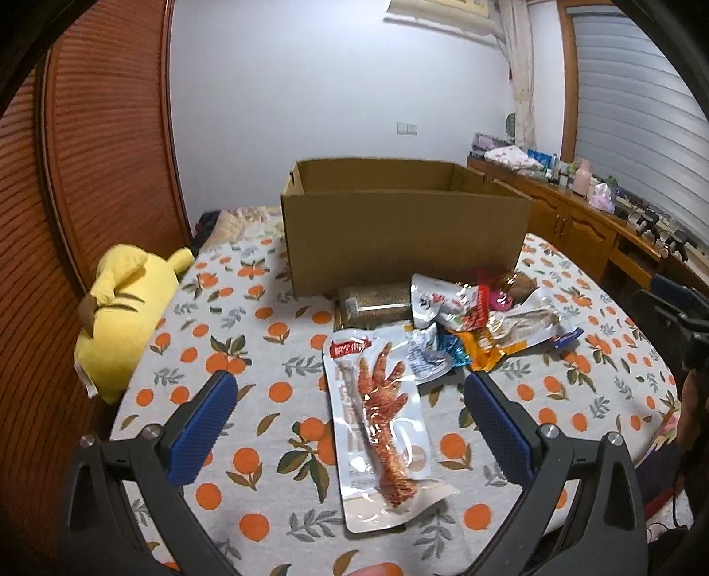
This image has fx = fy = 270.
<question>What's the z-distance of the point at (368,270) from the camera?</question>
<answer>30.1 cm</answer>
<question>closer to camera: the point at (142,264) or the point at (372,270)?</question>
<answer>the point at (372,270)</answer>
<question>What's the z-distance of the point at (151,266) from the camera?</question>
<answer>50.7 cm</answer>
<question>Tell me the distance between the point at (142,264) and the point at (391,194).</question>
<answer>53.6 cm</answer>
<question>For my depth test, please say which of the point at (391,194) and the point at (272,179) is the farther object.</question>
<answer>the point at (272,179)</answer>
